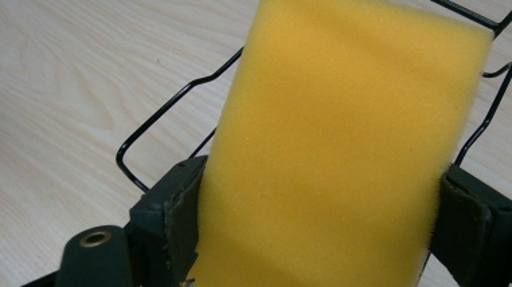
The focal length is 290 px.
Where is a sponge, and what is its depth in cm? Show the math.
Pixel: (344, 111)
Edges: (215, 138), (437, 206)
Size in the image = √((437 - 215)² + (206 - 138)²) = 232 px
True size ≈ 6.7 cm
Distance = focal length · true size / size in the image = 290 · 6.7 / 232 = 8.4 cm
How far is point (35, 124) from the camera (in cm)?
21.2
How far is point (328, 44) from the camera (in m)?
0.079
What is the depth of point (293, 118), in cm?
8.1
